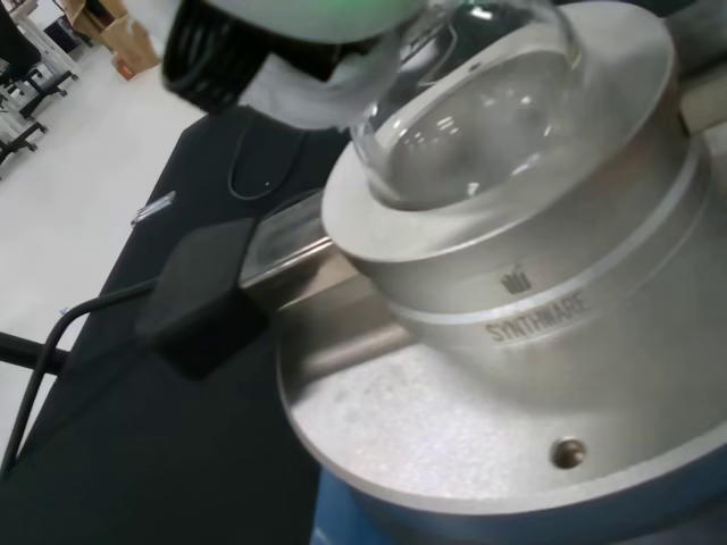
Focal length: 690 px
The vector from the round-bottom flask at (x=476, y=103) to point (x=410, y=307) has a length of 42 mm.
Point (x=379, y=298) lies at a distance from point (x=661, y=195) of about 66 mm.
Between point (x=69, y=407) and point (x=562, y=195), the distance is 404 mm.
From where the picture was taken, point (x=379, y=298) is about 164 mm away.
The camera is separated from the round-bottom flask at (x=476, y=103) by 131 mm.
